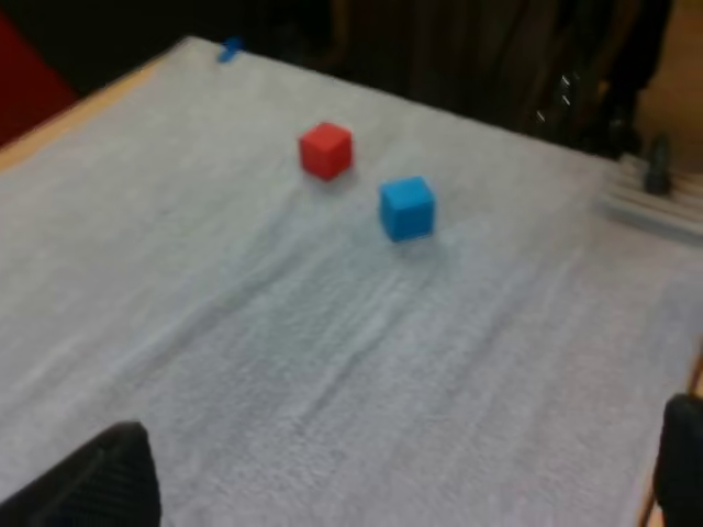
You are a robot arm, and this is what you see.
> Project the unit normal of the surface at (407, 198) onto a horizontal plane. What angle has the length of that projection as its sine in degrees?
Approx. 7 deg
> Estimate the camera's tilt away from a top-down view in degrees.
Approx. 44 deg
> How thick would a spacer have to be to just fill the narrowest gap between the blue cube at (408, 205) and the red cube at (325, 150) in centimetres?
Approx. 7.1cm
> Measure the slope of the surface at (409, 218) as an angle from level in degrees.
Approx. 78 deg
